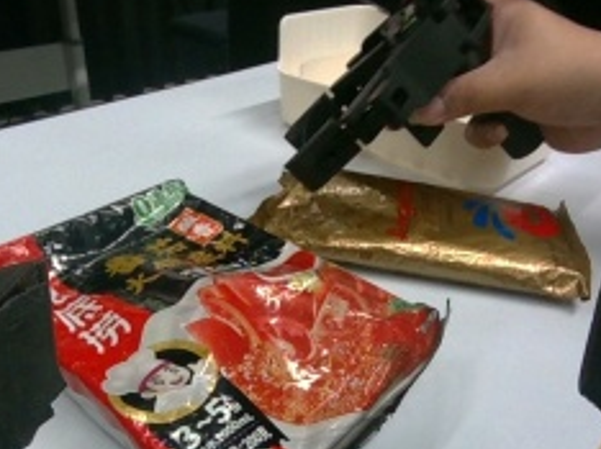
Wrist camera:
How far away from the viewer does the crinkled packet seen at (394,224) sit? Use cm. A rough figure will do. 33 centimetres
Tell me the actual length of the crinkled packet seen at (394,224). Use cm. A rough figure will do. 19 centimetres
